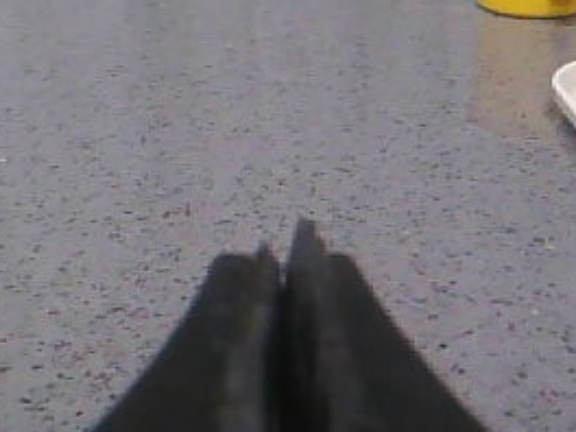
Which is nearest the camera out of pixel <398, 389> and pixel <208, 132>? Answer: pixel <398, 389>
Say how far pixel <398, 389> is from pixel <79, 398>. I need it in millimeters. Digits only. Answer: 200
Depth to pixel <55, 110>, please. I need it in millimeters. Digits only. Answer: 461
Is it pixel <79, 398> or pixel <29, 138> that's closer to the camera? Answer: pixel <79, 398>
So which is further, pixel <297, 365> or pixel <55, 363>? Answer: pixel <55, 363>
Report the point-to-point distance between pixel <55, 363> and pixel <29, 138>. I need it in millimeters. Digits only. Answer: 166
